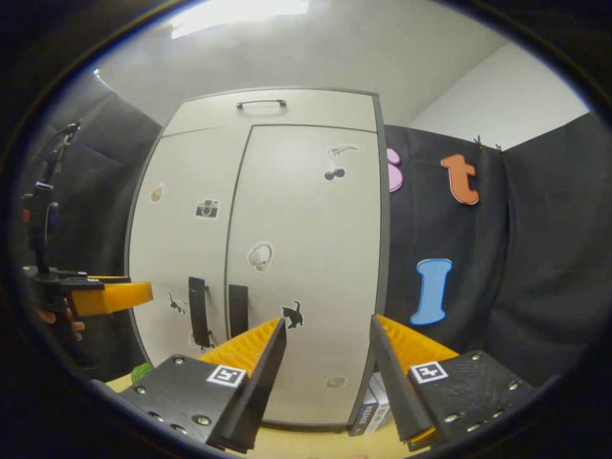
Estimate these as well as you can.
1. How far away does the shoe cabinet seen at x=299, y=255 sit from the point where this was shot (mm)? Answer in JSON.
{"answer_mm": 324}
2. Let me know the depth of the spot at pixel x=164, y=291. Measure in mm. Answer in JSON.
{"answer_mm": 315}
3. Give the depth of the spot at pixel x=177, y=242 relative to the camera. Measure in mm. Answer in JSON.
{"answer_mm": 332}
